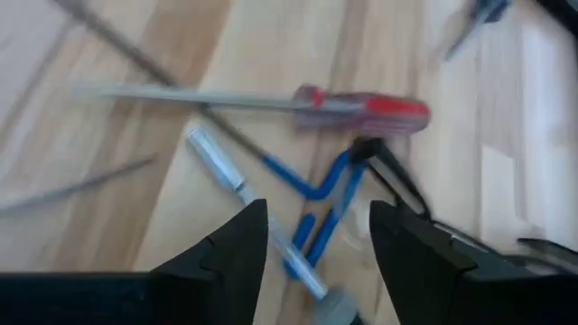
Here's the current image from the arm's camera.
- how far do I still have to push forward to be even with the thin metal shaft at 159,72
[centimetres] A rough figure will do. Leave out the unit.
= 4
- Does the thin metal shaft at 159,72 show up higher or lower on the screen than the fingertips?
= higher
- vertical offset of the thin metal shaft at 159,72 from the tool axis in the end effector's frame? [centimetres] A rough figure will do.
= 5 up
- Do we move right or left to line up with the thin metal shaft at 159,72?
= left
